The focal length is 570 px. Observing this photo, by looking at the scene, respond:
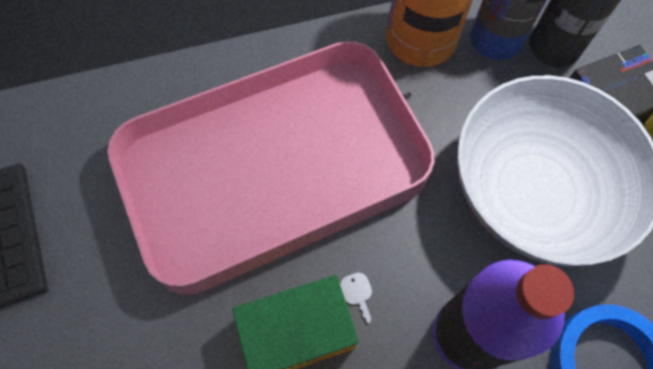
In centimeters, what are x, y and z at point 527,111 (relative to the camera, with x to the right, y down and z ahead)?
(20.3, -7.4, 56.4)

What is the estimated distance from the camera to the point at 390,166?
1.859ft

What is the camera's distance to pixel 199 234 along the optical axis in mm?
539

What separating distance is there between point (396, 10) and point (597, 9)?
19.1cm

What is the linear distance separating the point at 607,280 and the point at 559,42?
24.6cm

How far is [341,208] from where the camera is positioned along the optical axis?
550 mm

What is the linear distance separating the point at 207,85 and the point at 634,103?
0.445 m

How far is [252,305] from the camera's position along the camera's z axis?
1.565 ft

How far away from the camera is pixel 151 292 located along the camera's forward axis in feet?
1.709

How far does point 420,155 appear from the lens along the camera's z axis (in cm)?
57.2

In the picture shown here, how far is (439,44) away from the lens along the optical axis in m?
0.573

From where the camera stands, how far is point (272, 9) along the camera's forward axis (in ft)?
5.188

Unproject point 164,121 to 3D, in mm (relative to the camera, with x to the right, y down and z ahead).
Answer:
(-162, -63, 569)

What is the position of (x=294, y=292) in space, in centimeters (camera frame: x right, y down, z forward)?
(-2.7, 9.1, 48.1)

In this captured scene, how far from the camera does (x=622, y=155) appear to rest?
0.538m

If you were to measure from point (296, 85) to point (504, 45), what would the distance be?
0.227 m
